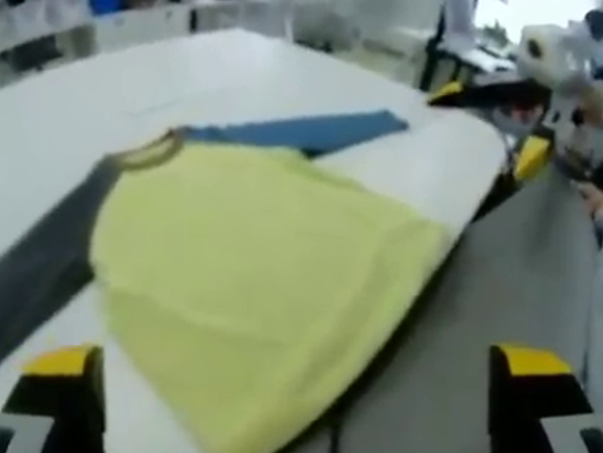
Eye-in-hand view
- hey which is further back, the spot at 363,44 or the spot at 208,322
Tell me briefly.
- I'd go with the spot at 363,44.
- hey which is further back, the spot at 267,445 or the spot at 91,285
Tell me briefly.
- I'd go with the spot at 91,285.
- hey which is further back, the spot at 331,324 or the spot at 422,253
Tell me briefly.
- I'd go with the spot at 422,253.
